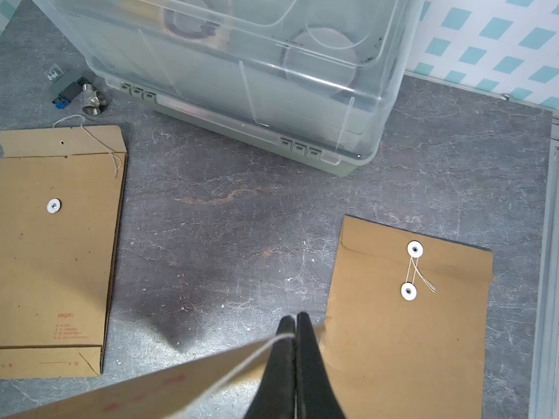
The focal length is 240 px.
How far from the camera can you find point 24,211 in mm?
444

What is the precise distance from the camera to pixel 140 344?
1.276ft

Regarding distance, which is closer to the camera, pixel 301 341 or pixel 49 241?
pixel 301 341

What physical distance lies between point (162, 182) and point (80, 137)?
0.17 metres

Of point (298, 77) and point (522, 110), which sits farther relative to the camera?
point (522, 110)

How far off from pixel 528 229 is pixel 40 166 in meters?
0.86

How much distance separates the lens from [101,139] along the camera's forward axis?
445 mm

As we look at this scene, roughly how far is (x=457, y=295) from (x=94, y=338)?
0.57m

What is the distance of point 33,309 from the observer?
0.41 meters

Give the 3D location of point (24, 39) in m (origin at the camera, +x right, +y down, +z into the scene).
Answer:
(-0.536, -0.336, 0.520)

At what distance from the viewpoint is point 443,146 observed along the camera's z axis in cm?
40.0

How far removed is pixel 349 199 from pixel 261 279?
193 mm

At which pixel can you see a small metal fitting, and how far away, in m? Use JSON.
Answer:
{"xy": [91, 99], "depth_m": 0.454}

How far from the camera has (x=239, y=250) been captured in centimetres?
40.1

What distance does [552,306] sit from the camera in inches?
13.82

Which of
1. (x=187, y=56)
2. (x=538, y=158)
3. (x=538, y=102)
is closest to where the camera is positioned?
(x=187, y=56)

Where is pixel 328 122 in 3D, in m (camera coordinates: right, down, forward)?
(0.056, -0.092, 0.258)

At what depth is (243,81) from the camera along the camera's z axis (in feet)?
0.82
